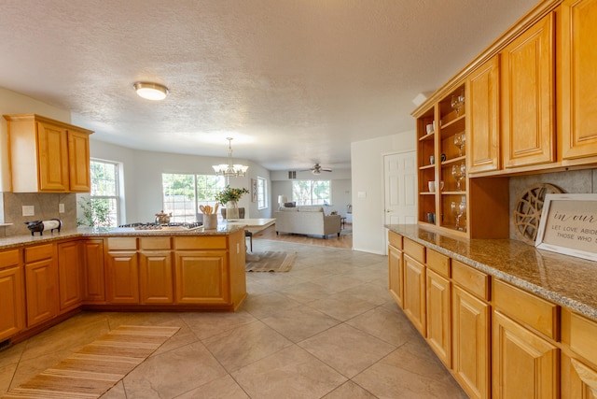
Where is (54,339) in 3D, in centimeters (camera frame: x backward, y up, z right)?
(-240, -125, -217)

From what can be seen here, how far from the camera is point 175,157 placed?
7.09 m

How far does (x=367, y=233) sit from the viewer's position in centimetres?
571

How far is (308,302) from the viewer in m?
3.16

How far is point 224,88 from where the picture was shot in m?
2.85

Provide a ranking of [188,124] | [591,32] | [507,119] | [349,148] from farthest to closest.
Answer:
1. [349,148]
2. [188,124]
3. [507,119]
4. [591,32]

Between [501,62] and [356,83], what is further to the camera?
[356,83]

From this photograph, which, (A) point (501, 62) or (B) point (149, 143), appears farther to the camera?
(B) point (149, 143)

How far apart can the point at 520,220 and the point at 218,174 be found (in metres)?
5.11

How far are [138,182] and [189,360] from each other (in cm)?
548

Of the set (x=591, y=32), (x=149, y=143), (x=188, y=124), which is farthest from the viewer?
(x=149, y=143)

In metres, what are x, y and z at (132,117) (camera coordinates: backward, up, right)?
(-3.81, 1.16, -2.35)

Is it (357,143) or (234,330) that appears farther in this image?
(357,143)

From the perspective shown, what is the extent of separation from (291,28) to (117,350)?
9.28 feet

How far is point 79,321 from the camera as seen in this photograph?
2.75 metres

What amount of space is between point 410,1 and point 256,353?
2666 millimetres

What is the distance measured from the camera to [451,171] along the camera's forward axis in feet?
9.14

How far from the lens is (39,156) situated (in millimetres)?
2797

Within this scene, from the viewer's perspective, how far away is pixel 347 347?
87.0 inches

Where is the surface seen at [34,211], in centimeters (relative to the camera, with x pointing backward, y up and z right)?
(-299, -13, -294)

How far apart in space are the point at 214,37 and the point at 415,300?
8.50 feet

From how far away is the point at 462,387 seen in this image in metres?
1.60

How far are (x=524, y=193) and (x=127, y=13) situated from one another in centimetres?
290
